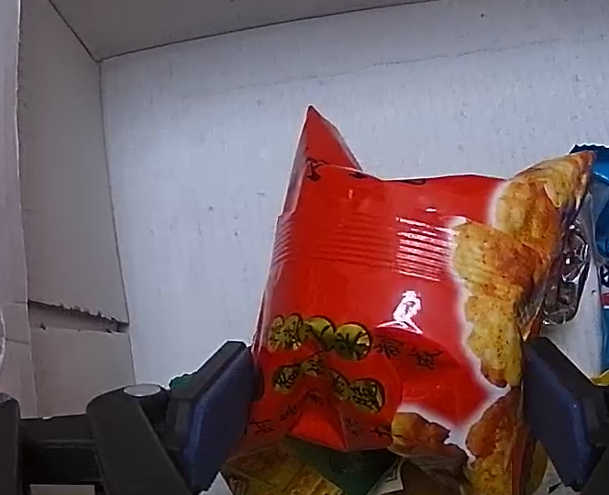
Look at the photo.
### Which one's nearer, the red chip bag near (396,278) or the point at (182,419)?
The point at (182,419)

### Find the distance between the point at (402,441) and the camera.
13.3 cm

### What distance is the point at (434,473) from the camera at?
14.2 cm

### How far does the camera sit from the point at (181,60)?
24.3 cm

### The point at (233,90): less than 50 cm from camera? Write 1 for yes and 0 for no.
1

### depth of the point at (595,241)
21.2 cm

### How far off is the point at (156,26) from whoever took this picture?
22.9 cm

